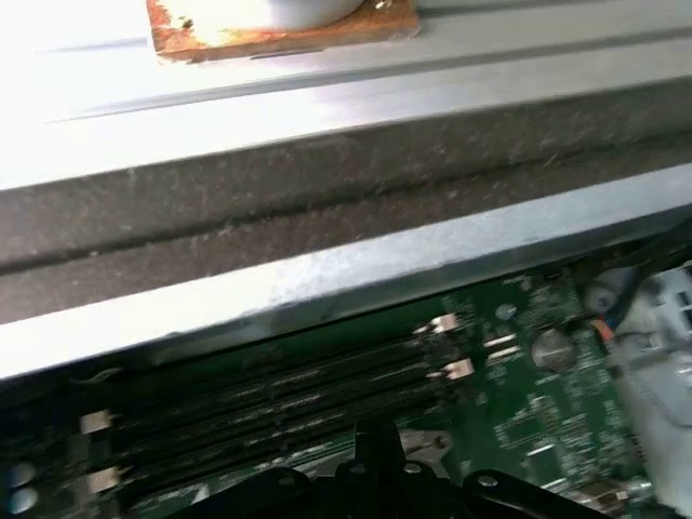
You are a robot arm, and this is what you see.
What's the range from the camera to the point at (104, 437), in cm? 15.5
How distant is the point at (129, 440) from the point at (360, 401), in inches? 3.7
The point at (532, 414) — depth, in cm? 20.1
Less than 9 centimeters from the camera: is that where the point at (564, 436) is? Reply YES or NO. NO.
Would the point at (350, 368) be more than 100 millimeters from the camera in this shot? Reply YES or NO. YES.
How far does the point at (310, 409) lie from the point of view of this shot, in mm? 183
